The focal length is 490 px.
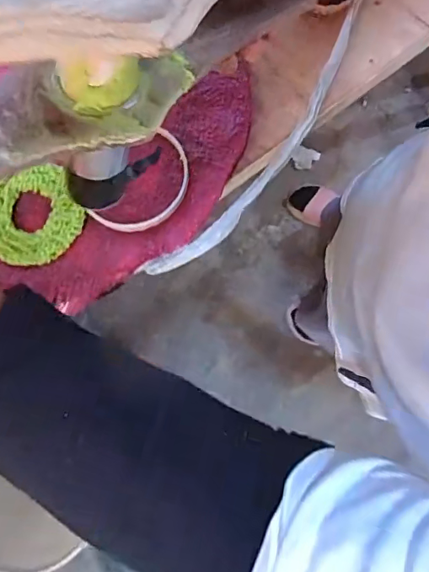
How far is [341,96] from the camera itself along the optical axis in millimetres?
386

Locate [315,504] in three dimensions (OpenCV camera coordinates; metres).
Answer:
(0.050, 0.097, 0.263)

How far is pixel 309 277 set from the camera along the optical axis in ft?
4.410

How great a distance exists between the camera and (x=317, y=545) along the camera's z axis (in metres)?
0.246

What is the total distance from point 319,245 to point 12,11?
1.215 m

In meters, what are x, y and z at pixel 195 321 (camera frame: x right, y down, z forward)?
(-0.041, 0.061, 1.282)

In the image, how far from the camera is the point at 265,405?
128.2cm

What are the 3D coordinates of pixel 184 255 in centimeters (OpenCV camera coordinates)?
(-2.1, -2.9, 36.7)

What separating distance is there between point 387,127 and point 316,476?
1138 mm

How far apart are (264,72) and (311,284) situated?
101.1cm

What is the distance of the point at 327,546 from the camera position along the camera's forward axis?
0.243m

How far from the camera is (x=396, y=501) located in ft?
0.826

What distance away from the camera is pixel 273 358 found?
131.8 cm

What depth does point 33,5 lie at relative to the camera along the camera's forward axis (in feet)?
0.447

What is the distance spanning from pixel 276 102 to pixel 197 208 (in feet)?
0.379

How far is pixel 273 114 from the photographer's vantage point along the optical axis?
385 mm

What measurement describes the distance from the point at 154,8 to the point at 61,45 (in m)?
0.035
